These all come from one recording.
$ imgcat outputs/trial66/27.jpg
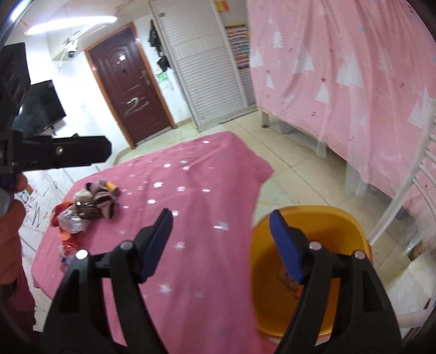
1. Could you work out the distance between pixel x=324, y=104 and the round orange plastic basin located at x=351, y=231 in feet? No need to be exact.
Approximately 3 feet.
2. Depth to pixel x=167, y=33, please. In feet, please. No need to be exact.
Approximately 5 feet.
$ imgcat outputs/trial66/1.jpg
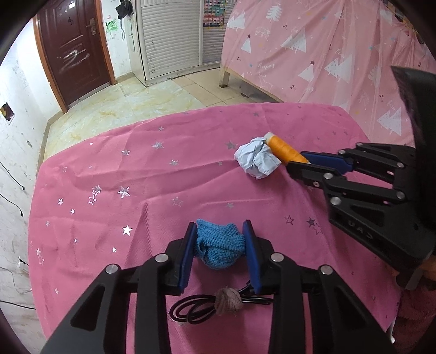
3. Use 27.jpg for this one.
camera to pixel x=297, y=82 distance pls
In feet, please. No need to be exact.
Approximately 3 feet.
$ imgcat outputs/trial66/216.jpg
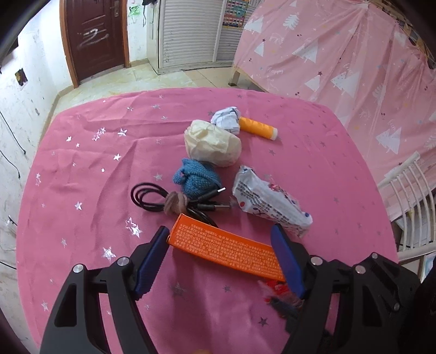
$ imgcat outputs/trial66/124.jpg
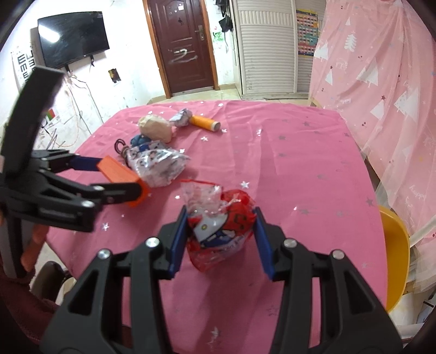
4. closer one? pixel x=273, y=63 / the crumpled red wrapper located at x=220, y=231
The crumpled red wrapper located at x=220, y=231.
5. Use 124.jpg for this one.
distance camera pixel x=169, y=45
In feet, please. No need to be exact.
Approximately 6 feet.
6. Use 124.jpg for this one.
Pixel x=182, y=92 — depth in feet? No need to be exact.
Approximately 8 feet.
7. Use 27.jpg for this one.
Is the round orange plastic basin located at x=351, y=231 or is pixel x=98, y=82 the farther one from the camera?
Pixel x=98, y=82.
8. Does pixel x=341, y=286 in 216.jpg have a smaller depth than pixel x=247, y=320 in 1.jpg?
Yep.
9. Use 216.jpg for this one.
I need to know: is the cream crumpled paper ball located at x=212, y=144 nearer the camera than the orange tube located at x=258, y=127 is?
Yep.
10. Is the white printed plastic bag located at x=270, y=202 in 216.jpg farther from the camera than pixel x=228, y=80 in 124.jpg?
Nope.
